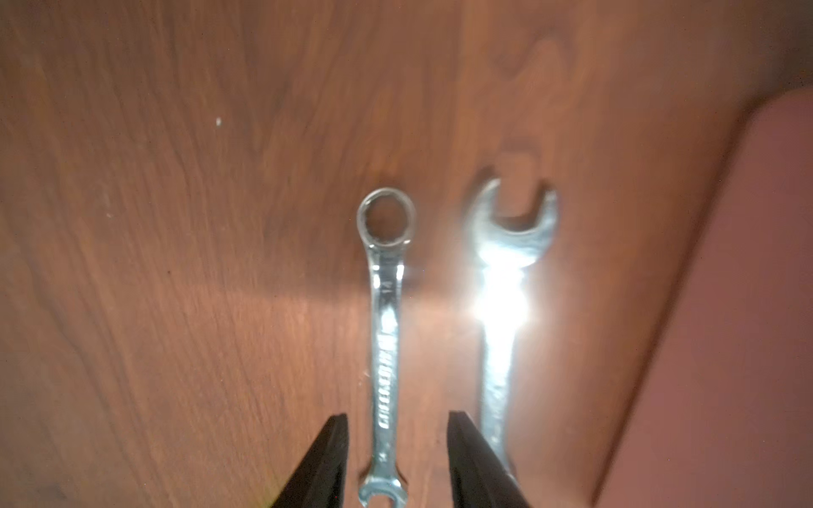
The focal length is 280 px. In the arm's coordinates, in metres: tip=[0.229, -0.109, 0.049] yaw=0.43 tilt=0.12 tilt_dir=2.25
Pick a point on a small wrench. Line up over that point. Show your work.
Small wrench: at (386, 334)
Where the gripper would land: (404, 338)
Error right in the image ≈ -0.008 m
Error up in the image ≈ 0.004 m
Image right, in the arm's axes = (cos(yaw), sin(yaw)) = (cos(0.43), sin(0.43)) = (0.909, 0.417)
Image up, in the arm's axes = (-sin(yaw), cos(yaw)) = (-0.417, 0.909)
Move = error right × image right + error up × image up = -0.008 × (0.909, 0.417) + 0.004 × (-0.417, 0.909) = (-0.009, 0.000) m
New position = tip + move = (0.229, -0.109) + (-0.009, 0.000) = (0.220, -0.109) m
Length of the move = √((-0.009)² + 0.000²) = 0.009 m
Lined up to begin with (within 0.02 m)? 0.009 < 0.02, so yes
